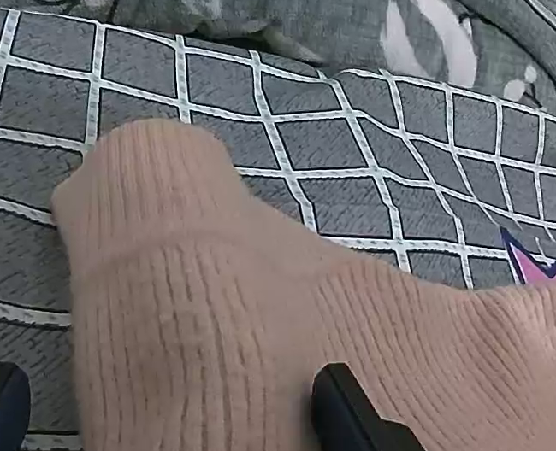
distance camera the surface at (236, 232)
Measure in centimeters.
13.2cm.
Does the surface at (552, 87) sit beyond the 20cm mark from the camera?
Yes.
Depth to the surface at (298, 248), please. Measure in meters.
0.154m.
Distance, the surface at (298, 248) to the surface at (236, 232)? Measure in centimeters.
2.7cm.
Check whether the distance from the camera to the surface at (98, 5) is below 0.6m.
Yes.
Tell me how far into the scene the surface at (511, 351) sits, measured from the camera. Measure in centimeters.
15.6cm.
